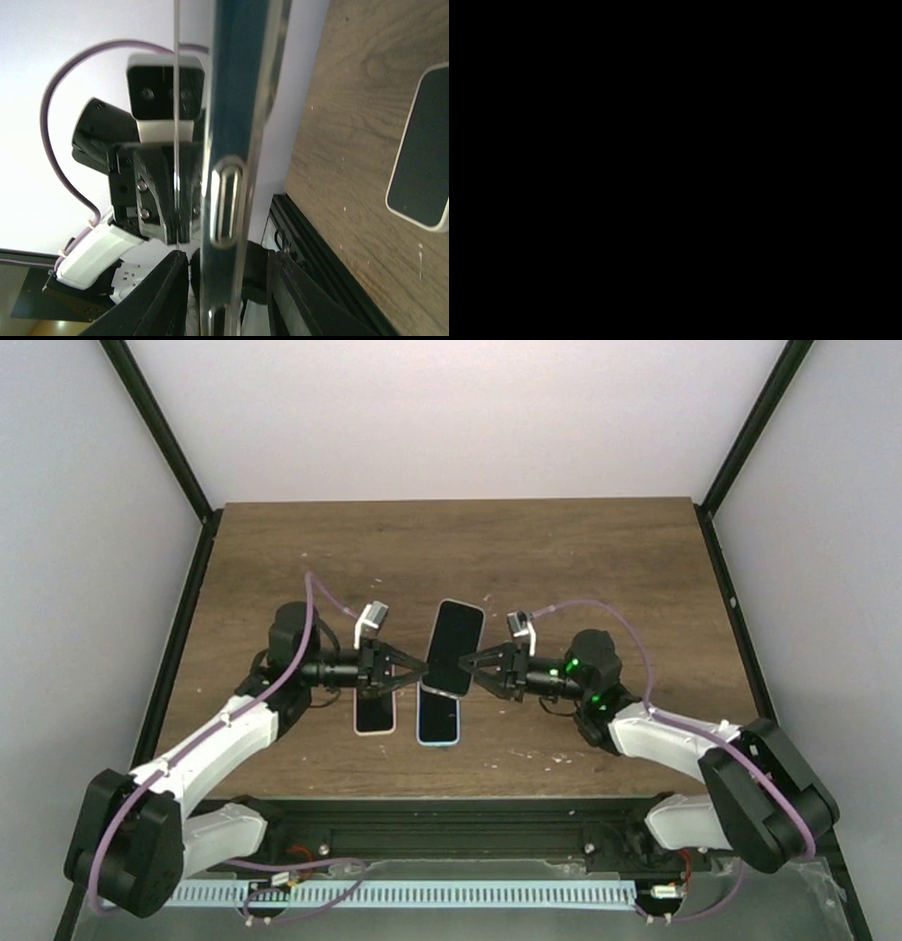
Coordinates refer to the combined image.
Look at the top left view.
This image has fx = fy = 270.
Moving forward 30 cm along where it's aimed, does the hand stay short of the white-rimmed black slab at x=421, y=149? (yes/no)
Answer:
no
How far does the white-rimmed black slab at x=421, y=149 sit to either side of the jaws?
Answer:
right: 7.5 in
